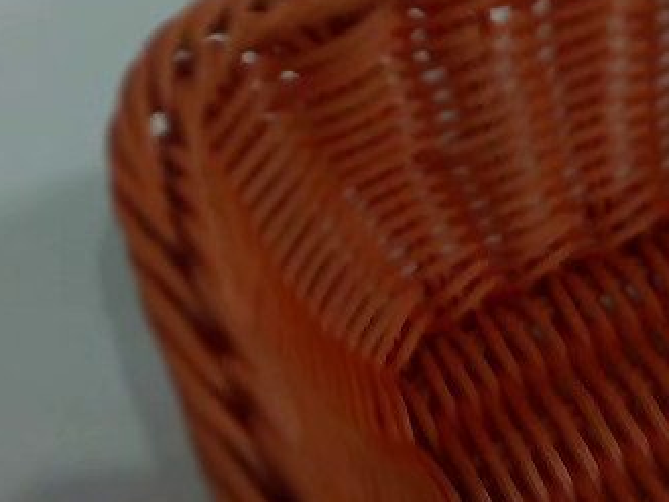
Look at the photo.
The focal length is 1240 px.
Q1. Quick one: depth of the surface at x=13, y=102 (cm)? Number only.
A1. 32.9

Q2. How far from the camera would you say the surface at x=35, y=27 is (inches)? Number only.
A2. 13.5

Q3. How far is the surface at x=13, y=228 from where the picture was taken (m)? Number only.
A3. 0.313

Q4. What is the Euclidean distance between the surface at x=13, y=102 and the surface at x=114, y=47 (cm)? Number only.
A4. 3.3

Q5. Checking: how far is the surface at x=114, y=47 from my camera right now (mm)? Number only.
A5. 340

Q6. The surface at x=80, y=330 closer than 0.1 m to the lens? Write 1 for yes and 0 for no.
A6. 0

